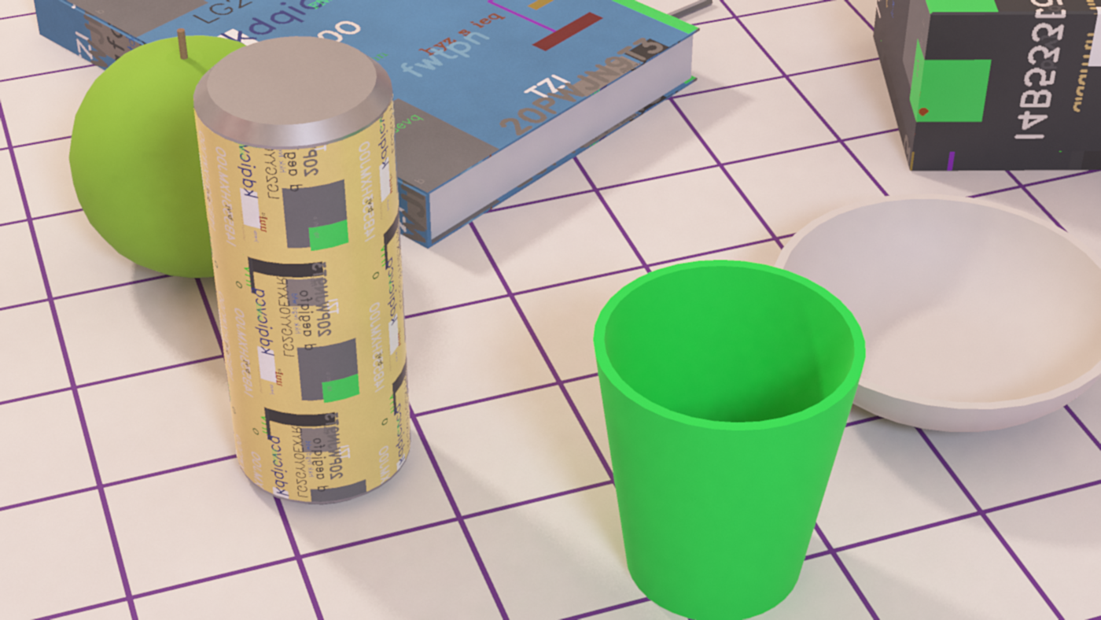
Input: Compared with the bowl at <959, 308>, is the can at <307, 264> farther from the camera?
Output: No.
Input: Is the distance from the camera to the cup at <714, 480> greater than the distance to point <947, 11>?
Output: No.
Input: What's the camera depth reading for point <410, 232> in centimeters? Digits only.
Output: 71.3
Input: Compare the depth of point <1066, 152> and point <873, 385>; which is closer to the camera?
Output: point <873, 385>
